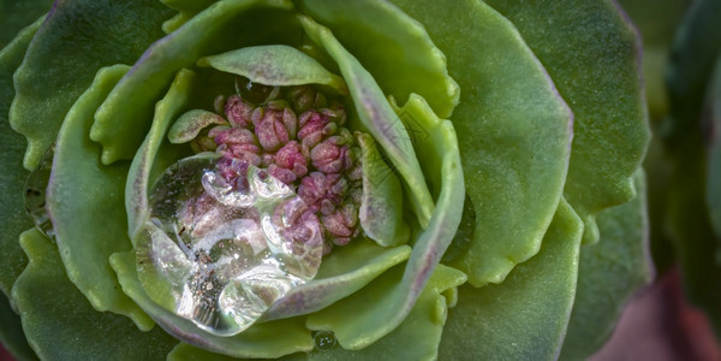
**Question:** Quick one: depth of the cluster of flower buds?
A) 0.034 m
B) 0.015 m
C) 0.022 m
D) 0.051 m
**Answer:** D

**Question:** Where along the depth axis is the small water bead at pixel (x=225, y=243), counting from the camera?
A) 0.050 m
B) 0.031 m
C) 0.079 m
**Answer:** A

